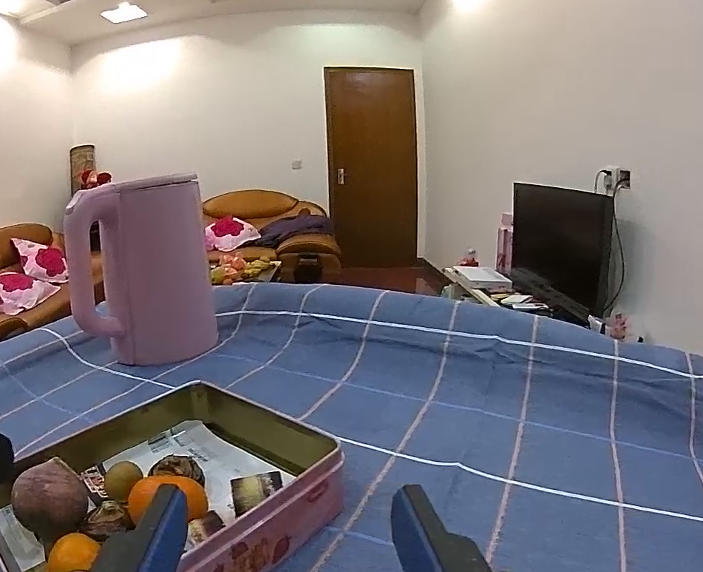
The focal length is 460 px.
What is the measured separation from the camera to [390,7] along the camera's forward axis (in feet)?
13.136

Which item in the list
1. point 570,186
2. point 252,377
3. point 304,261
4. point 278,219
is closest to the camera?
point 252,377

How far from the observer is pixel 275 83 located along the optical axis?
412.4cm

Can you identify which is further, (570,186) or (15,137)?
(15,137)

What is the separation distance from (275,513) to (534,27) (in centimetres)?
253.7

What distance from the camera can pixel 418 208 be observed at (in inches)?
178.84

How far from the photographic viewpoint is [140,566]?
69 mm

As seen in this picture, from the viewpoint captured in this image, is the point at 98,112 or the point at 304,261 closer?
the point at 304,261

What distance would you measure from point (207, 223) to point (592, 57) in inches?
127.31

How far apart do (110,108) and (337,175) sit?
244.1 cm

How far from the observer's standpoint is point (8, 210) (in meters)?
2.894

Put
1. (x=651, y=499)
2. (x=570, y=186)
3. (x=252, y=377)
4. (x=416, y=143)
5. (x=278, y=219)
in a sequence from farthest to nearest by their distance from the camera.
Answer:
(x=416, y=143) → (x=278, y=219) → (x=570, y=186) → (x=252, y=377) → (x=651, y=499)

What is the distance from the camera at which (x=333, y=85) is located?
419.3cm

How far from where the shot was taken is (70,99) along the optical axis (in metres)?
3.874

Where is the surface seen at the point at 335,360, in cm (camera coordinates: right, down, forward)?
(-1.6, 7.8, 47.2)

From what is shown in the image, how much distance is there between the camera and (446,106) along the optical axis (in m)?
3.638

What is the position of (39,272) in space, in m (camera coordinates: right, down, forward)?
(-2.032, -0.180, 2.499)

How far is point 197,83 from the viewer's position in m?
4.033

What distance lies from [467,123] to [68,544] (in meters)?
3.465

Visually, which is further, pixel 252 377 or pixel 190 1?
pixel 190 1

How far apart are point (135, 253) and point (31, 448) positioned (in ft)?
0.771

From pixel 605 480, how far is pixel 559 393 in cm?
11.4

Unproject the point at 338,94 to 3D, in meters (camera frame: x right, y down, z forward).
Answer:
(-0.068, -1.905, 4.218)
